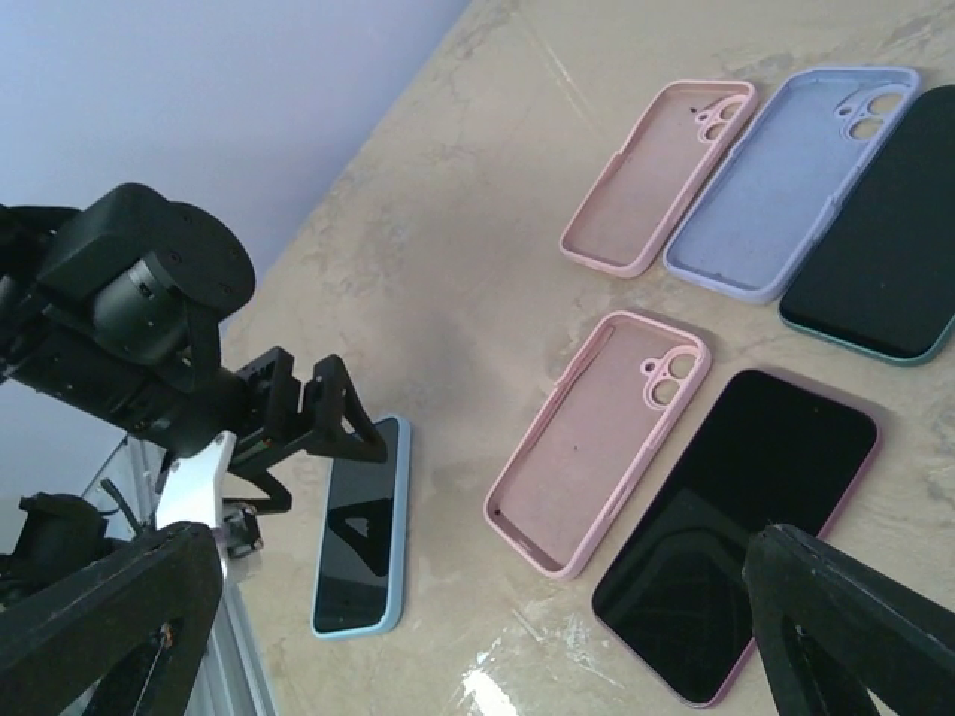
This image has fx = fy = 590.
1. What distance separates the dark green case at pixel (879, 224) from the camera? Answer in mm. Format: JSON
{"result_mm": 282}
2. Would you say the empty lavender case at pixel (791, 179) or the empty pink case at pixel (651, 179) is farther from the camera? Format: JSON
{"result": "empty pink case"}
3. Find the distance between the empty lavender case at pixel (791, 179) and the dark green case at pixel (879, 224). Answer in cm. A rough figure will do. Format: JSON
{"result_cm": 6}
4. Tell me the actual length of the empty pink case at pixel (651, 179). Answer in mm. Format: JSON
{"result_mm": 160}
